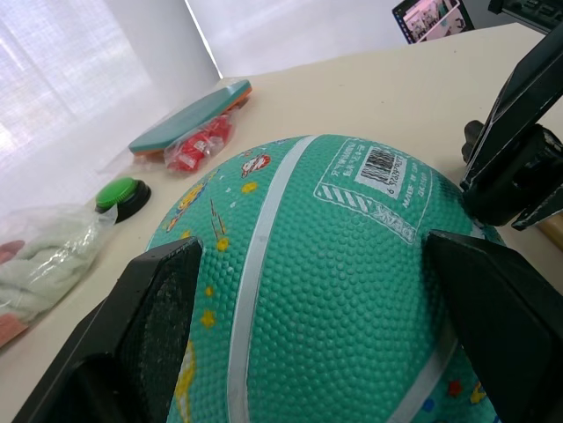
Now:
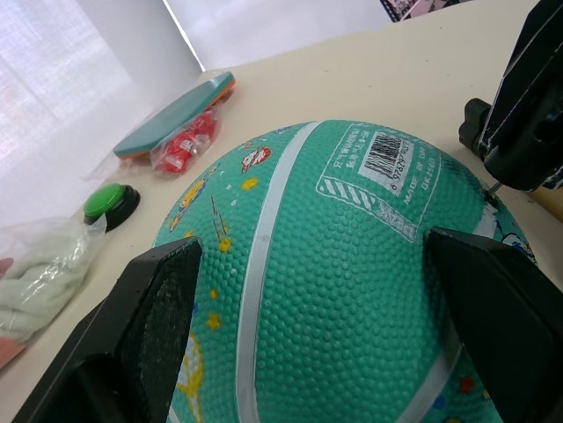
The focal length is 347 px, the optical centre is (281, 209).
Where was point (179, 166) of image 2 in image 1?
[191, 166]
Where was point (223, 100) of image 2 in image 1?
[239, 106]
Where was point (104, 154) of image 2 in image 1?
[119, 150]
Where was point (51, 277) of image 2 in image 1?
[60, 260]
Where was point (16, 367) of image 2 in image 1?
[18, 344]
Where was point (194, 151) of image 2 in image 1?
[207, 152]
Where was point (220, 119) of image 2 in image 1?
[234, 123]
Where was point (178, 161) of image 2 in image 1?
[191, 160]
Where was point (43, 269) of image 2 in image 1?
[53, 252]
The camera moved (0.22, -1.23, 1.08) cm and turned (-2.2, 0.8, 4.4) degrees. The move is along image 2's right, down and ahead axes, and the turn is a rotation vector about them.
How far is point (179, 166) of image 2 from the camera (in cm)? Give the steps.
In image 1: (191, 166)
Lens distortion: small
Corrected for the turn = (191, 166) rotated by (2.2, -0.8, -4.4) degrees = (182, 160)
Shift in y = 160 − 166 = -6 px, too small to triangulate
Depth by eye ≈ 50.8 cm
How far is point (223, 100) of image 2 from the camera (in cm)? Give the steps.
In image 1: (239, 106)
Lens distortion: small
Corrected for the turn = (239, 106) rotated by (2.2, -0.8, -4.4) degrees = (225, 95)
Shift in y = 95 − 100 = -5 px, too small to triangulate
Depth by eye ≈ 65.5 cm
